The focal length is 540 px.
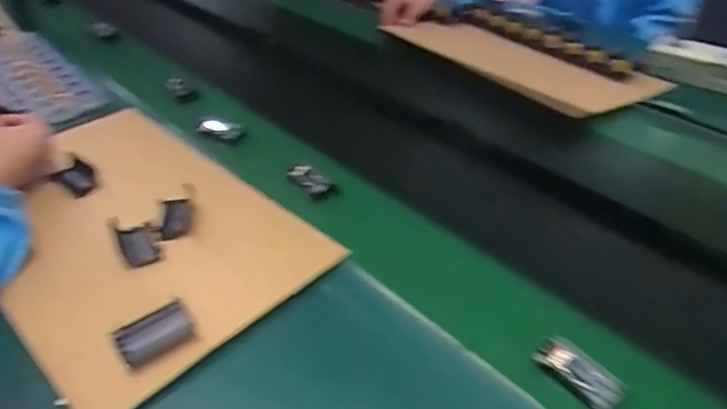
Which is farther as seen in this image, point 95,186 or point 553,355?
point 95,186

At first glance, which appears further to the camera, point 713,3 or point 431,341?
point 713,3

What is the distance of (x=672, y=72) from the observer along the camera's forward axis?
0.95 meters

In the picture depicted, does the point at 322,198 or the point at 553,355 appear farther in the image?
the point at 322,198

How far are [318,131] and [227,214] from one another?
0.40 m

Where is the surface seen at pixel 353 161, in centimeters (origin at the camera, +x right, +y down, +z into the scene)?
(-1.8, -7.8, 98.5)

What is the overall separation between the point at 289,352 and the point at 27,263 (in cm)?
33.4

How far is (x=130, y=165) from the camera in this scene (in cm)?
72.7

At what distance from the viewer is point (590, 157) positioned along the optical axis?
2.900 ft

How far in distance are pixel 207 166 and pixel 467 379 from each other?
0.42 metres

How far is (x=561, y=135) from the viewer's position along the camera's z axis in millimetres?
903

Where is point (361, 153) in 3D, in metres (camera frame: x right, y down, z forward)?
(-0.003, -0.093, 0.990)

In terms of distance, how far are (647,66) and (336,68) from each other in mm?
567

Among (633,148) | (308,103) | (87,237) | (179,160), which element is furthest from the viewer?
(308,103)

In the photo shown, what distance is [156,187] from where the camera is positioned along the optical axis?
676mm

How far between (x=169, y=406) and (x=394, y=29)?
2.874ft

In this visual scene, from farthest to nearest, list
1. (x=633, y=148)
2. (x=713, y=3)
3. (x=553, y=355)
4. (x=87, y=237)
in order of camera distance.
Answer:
(x=713, y=3) > (x=633, y=148) > (x=87, y=237) > (x=553, y=355)

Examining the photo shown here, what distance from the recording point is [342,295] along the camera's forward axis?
0.53m

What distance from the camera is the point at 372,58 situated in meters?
1.04

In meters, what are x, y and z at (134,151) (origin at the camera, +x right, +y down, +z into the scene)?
(-0.321, -0.075, 0.757)

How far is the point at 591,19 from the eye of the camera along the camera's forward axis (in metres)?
1.35

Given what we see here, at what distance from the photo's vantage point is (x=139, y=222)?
65.7 centimetres
